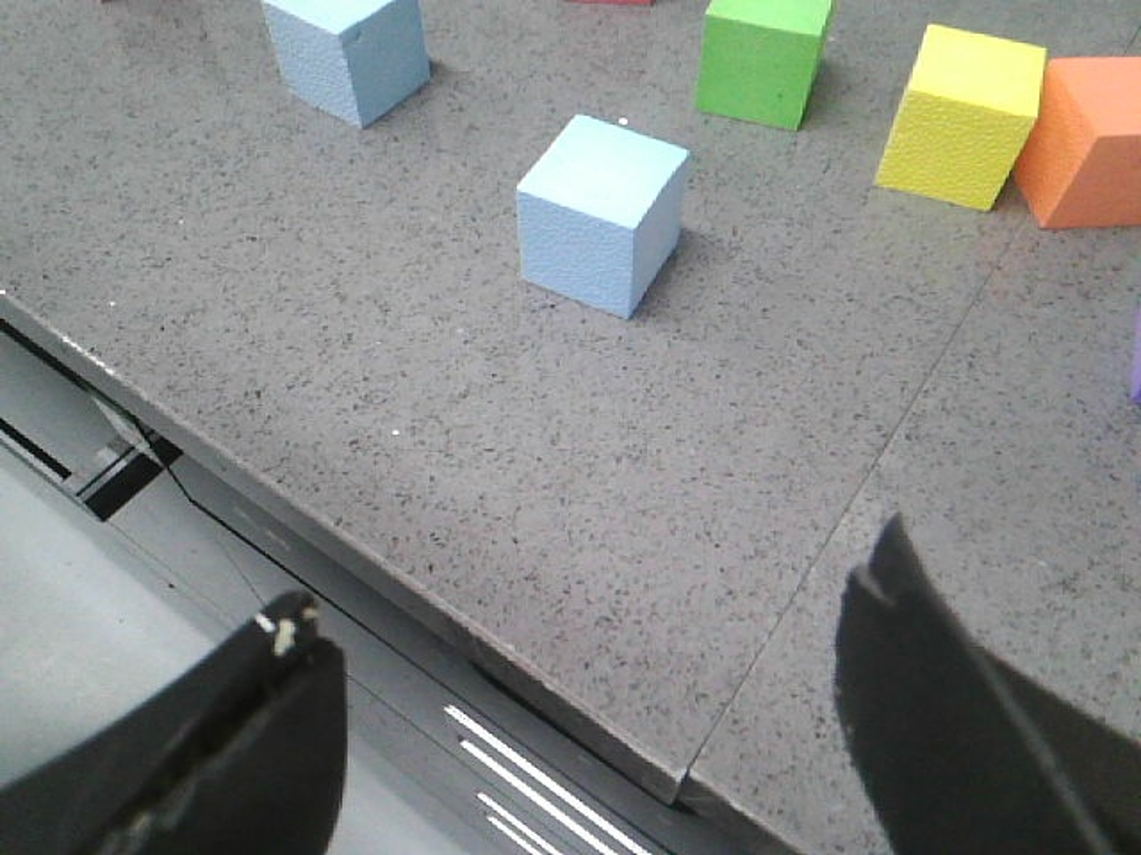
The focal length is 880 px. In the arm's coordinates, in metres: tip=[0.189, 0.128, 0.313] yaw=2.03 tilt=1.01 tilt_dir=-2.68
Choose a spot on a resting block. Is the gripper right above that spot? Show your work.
Resting block: at (599, 196)
Spot straight below the gripper: below the picture
Error right in the picture ≈ 0.009 m
Error up in the picture ≈ 0.261 m
Picture right, in the arm's axes = (cos(yaw), sin(yaw)) = (cos(2.03), sin(2.03)) = (-0.443, 0.896)
Picture up, in the arm's axes = (-sin(yaw), cos(yaw)) = (-0.896, -0.443)
Move = error right × picture right + error up × picture up = 0.009 × (-0.443, 0.896) + 0.261 × (-0.896, -0.443) = (-0.238, -0.108) m
Target = tip + move = (0.189, 0.128) + (-0.238, -0.108) = (-0.049, 0.020) m
Length of the move = √((-0.238)² + (-0.108)²) = 0.261 m
Lined up (within 0.02 m)? 0.261 ≥ 0.02, so no
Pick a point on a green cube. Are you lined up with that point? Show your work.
Green cube: at (762, 45)
Spot straight below the gripper: below the picture
Error right in the picture ≈ 0.098 m
Error up in the picture ≈ 0.392 m
Picture right, in the arm's axes = (cos(yaw), sin(yaw)) = (cos(2.03), sin(2.03)) = (-0.443, 0.896)
Picture up, in the arm's axes = (-sin(yaw), cos(yaw)) = (-0.896, -0.443)
Move = error right × picture right + error up × picture up = 0.098 × (-0.443, 0.896) + 0.392 × (-0.896, -0.443) = (-0.395, -0.086) m
Target = tip + move = (0.189, 0.128) + (-0.395, -0.086) = (-0.206, 0.042) m
Length of the move = √((-0.395)² + (-0.086)²) = 0.404 m
Lined up (within 0.02 m)? 0.404 ≥ 0.02, so no
